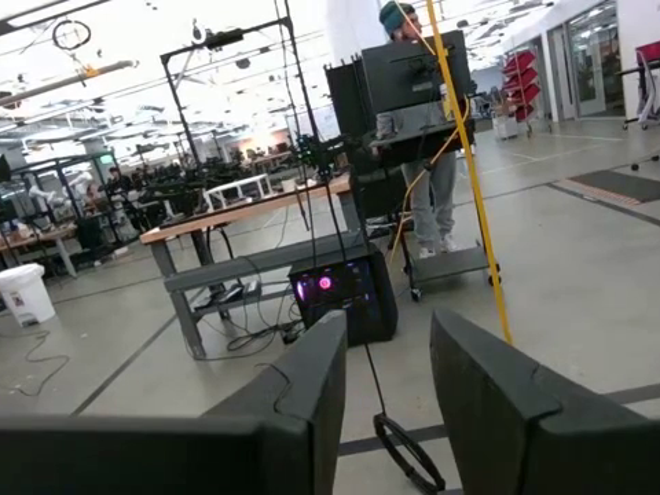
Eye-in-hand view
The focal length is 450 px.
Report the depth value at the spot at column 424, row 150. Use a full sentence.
From the lens, the spot at column 424, row 150 is about 2.497 m away.
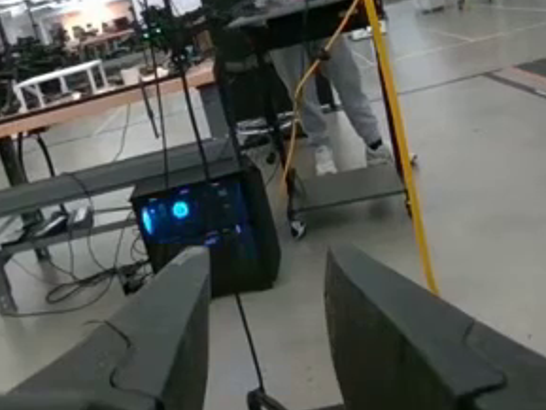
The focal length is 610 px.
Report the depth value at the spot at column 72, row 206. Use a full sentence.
From the lens, the spot at column 72, row 206 is about 2.819 m away.
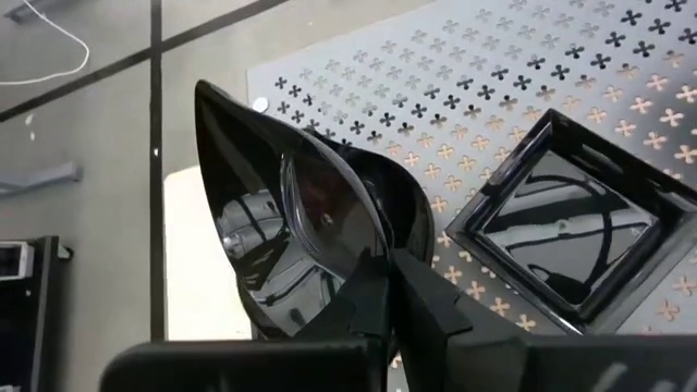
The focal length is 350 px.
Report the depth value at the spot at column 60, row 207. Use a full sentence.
From the lens, the spot at column 60, row 207 is about 1.396 m away.
